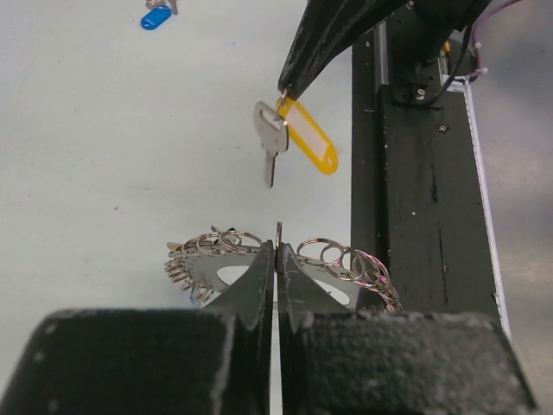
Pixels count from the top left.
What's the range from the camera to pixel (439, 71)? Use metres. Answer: Around 0.466 metres.
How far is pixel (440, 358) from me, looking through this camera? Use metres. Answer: Roughly 0.032 metres from the viewpoint.
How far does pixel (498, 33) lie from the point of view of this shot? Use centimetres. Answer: About 52.3 centimetres.
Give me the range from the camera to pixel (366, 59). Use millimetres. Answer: The camera is 484 millimetres from pixel (366, 59).
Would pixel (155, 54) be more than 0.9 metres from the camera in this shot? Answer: No
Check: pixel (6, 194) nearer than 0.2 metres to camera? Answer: No
